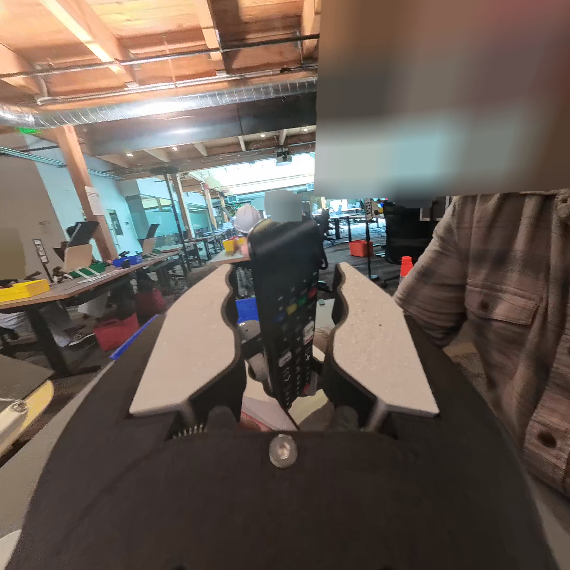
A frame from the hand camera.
Prompt: Depth to the surface at (2, 174), please. I need it in cm. No need to be exact. Tell me briefly.
Response: 482 cm, roughly.

Prompt: Estimate depth: the surface at (92, 340). I need it in cm. No need to be exact. Tell me briefly.
Response: 269 cm, roughly.

Prompt: Could you check if the surface at (4, 207) is closer to the camera than 1200 cm? (yes/no)
Response: yes

